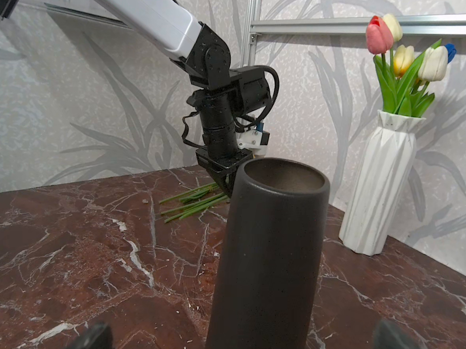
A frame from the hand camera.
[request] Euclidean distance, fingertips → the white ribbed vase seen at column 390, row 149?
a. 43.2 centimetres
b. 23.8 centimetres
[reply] a.
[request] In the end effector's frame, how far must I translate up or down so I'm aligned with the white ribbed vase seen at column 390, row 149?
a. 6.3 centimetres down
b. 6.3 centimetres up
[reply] a.
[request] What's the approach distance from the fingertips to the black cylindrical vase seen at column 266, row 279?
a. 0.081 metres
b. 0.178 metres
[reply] a.
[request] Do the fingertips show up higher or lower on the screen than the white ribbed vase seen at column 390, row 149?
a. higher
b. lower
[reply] b.
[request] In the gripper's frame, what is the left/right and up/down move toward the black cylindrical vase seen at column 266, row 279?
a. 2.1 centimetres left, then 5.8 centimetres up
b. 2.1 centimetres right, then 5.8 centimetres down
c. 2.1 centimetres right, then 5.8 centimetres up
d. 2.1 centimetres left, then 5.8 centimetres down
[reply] b.
